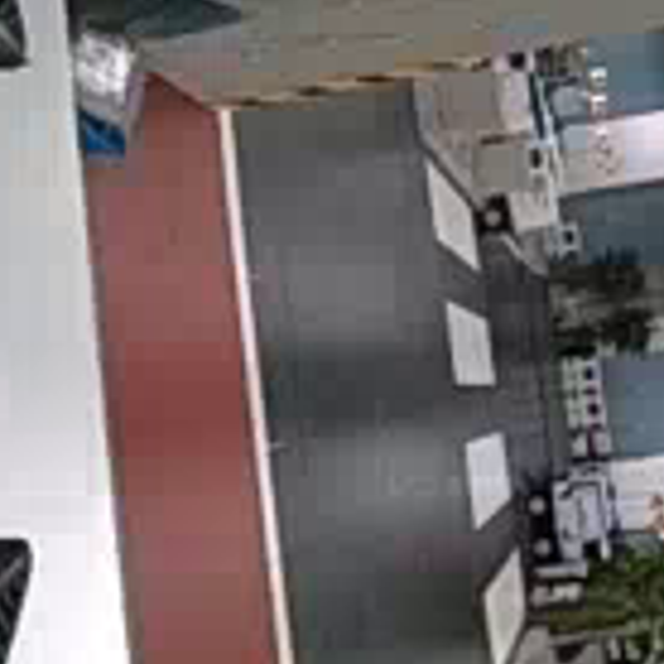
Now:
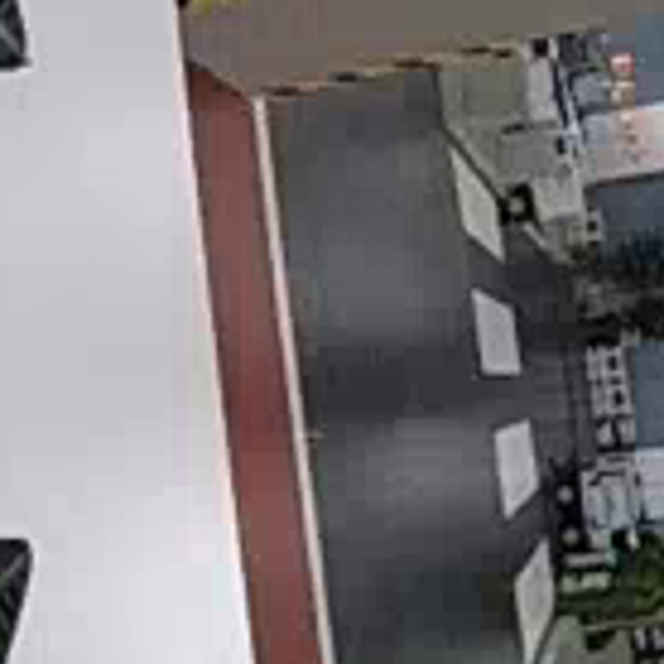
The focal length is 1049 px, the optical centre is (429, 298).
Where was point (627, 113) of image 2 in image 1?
[604, 125]
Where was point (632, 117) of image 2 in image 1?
[608, 130]
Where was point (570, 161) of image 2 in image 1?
[545, 173]
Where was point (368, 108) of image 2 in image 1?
[339, 120]
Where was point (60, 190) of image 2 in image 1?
out of view
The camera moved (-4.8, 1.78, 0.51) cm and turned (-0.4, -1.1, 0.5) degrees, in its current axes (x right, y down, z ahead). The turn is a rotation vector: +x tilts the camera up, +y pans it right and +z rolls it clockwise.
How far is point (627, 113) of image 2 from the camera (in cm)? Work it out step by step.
Same point in image 1: (604, 125)
Lens distortion: small
Without the rotation = (604, 125) rotated by (0.4, 1.1, -0.5) degrees = (623, 115)
Parallax in x = 623 - 627 = -4 px, too small to triangulate
Depth by eye ≈ 1080.9 cm
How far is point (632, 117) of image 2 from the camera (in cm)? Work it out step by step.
Same point in image 1: (608, 130)
Lens distortion: small
Without the rotation = (608, 130) rotated by (0.4, 1.1, -0.5) degrees = (628, 120)
Parallax in x = 628 - 632 = -4 px, too small to triangulate
Depth by eye ≈ 1079.9 cm
